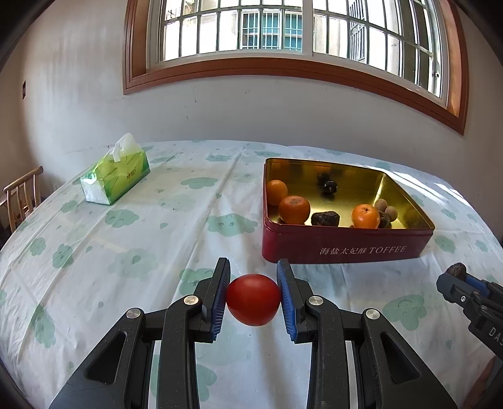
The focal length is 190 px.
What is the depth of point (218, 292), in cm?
8.8
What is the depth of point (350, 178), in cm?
32.4
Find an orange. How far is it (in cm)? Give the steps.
Position in the image: (294, 208)
Endpoints: (278, 209), (310, 210)
Size in pixels = √((310 − 278)² + (210 − 209)²) = 32 px
True size ≈ 4.1 cm
Distance = focal length × true size / size in pixels = 190 × 4.1 / 32 = 24.3 cm
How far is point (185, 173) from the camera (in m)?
0.373
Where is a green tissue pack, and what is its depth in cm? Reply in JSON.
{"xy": [124, 165], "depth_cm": 30.3}
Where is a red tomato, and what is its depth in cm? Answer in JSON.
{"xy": [254, 297], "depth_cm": 9.3}
